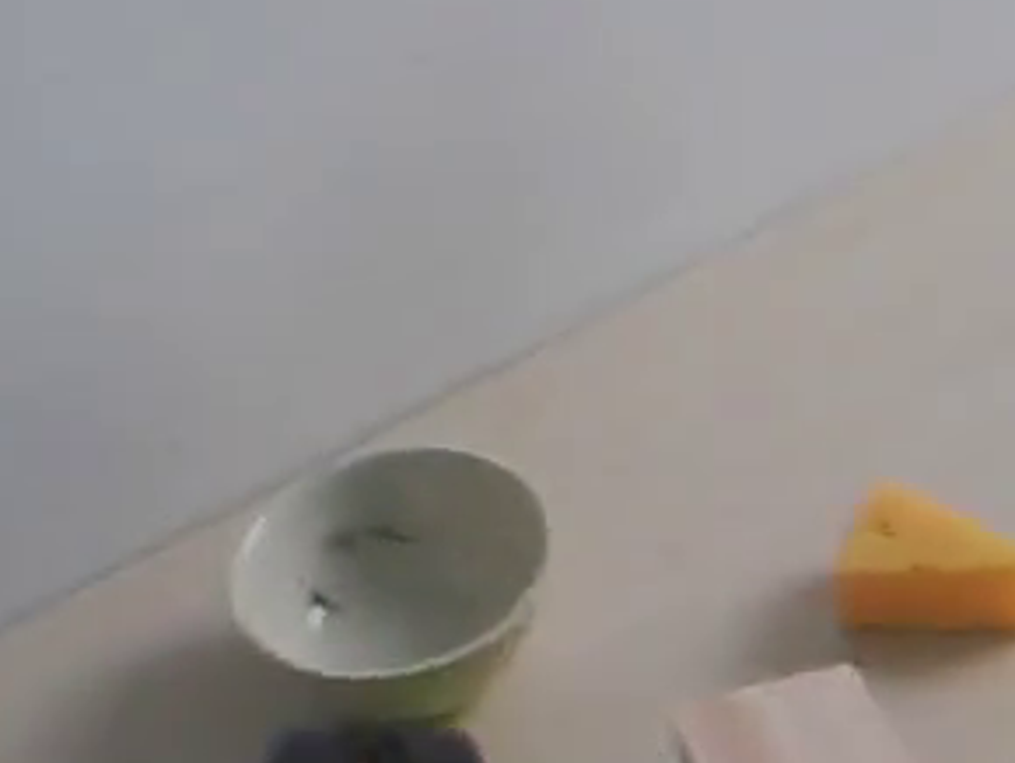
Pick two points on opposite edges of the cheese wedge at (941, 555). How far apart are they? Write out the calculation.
Real size ~ 4.6 cm
Opposite edges: (937, 629), (944, 507)
Size in pixels = sqrt((944 - 937)**2 + (629 - 507)**2) = 122 px
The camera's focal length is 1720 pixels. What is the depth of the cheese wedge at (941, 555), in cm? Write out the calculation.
Depth = focal length * real size / size in pixels = 1720 * 4.6 / 122 = 64.9 cm
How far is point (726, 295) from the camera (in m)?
0.827
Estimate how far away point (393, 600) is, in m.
0.694
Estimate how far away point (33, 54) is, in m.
0.636
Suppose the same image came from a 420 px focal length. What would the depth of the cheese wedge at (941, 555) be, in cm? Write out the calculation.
Depth = focal length * real size / size in pixels = 420 * 4.6 / 122 = 15.8 cm
